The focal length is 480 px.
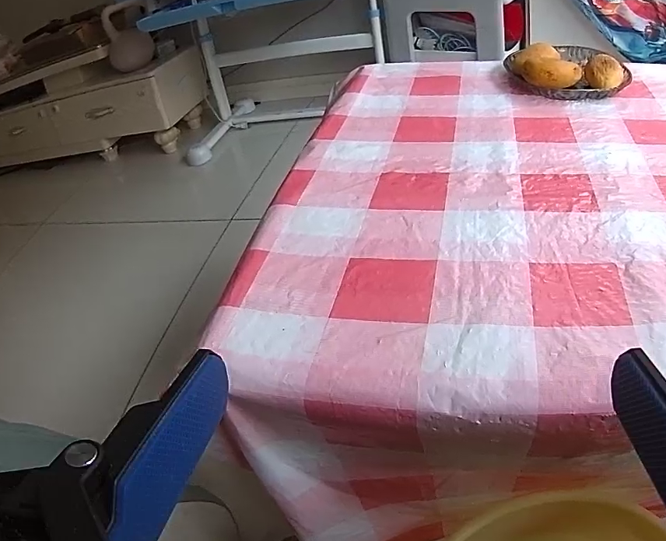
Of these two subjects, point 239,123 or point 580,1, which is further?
point 239,123

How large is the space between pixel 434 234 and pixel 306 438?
154 mm

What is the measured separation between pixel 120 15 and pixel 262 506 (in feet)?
4.819

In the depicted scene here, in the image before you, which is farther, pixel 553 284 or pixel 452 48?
pixel 452 48

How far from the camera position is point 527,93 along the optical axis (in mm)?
453

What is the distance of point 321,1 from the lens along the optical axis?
4.661 feet

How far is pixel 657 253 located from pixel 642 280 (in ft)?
0.103

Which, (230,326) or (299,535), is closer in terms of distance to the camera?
(230,326)

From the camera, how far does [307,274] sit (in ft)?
0.982

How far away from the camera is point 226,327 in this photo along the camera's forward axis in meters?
0.274

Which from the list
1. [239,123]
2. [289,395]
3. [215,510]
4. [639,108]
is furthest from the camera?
[239,123]

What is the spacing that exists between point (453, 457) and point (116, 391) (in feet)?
2.526

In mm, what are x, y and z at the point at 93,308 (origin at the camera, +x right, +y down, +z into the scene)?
(-563, 99, 1023)

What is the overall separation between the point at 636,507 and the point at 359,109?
0.452m

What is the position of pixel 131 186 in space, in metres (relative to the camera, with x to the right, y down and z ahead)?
(-0.667, -0.255, 1.452)

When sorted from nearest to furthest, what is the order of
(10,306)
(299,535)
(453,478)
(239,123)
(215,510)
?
(453,478) < (299,535) < (215,510) < (10,306) < (239,123)

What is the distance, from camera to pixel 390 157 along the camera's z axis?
0.397 m

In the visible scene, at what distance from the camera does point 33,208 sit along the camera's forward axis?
4.970 ft

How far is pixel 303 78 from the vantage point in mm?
1622

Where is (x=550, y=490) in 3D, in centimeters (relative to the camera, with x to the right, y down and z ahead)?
(15.3, 16.9, 30.4)

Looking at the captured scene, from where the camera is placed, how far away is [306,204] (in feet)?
1.181

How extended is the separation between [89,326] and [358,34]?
1.092 m

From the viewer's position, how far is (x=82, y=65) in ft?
4.750
